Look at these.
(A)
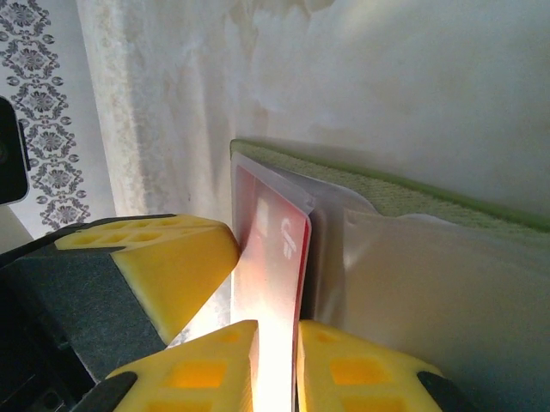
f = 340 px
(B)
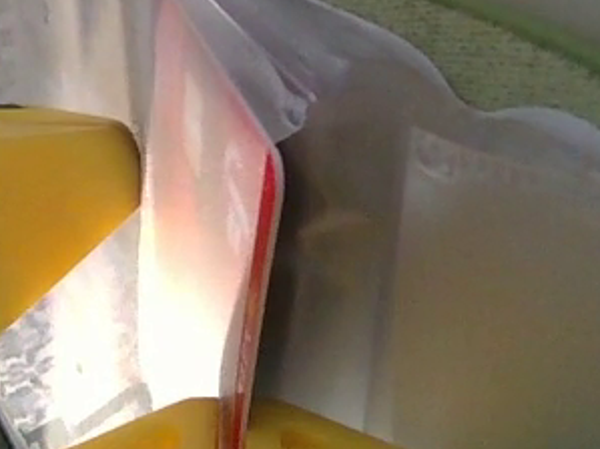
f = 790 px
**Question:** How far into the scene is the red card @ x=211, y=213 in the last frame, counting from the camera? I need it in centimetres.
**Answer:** Close to 12.5 cm.

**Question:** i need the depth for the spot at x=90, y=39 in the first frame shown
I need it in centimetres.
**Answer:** Somewhere near 42.0 cm.

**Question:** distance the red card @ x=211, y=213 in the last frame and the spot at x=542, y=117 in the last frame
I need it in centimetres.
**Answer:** Around 6.3 cm, point to point.

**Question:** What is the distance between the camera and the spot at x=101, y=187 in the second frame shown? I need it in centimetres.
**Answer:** 13.8 cm.

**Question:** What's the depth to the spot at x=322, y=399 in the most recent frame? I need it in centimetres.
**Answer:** It's about 11.9 cm away.

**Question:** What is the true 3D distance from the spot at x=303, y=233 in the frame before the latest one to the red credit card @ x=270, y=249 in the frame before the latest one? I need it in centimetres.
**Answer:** Somewhere around 2.4 cm.

